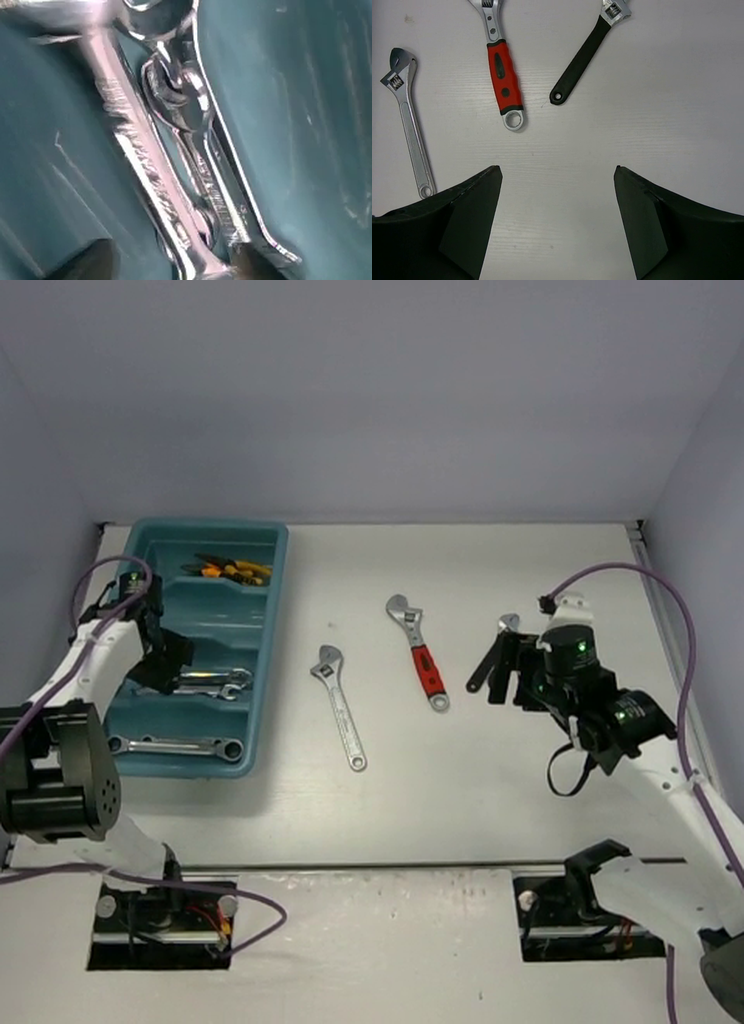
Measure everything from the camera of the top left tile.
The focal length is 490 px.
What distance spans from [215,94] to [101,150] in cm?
4.8

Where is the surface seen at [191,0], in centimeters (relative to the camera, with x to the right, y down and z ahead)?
(0.2, -4.5, 16.7)

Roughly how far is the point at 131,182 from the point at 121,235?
2.8 centimetres

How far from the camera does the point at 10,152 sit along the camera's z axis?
0.178 metres

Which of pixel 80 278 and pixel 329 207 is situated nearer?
pixel 80 278

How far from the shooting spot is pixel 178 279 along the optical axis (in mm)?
213

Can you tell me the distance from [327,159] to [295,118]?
0.020 metres

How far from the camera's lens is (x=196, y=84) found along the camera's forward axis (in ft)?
0.587

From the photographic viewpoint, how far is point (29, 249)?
194mm

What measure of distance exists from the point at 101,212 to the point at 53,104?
1.98 inches

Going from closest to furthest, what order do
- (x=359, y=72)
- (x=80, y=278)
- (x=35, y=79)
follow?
(x=80, y=278), (x=359, y=72), (x=35, y=79)

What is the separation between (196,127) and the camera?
188mm

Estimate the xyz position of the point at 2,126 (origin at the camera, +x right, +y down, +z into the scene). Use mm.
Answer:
(-64, -4, 174)

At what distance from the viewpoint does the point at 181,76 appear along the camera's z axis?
177mm

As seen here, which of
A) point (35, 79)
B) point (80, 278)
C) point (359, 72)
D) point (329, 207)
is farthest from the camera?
point (329, 207)

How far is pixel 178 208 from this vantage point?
0.645 feet

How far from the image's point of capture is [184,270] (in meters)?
0.209

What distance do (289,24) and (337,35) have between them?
0.024 metres

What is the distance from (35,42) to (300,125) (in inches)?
3.91

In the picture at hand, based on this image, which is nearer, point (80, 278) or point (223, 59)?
point (80, 278)

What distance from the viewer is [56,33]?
0.163m

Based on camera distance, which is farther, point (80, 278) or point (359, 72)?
point (359, 72)

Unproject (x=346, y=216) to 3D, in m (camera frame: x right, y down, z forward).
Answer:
(0.064, 0.030, 0.190)
